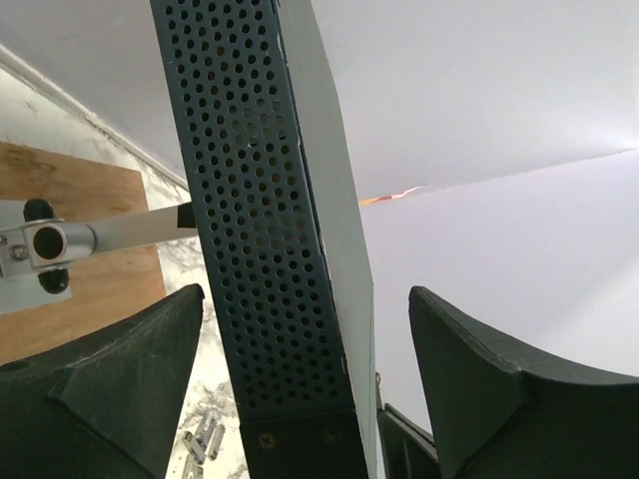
approach-axis distance from the fingertips to the wooden board located at (114, 284):
18.1 centimetres
L/R of the wooden board located at (114, 284) w.r.t. gripper:
Left
